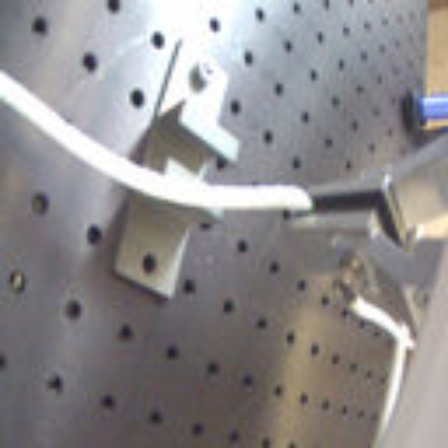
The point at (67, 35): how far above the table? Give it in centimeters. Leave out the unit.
0

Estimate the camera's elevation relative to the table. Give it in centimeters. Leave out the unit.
15

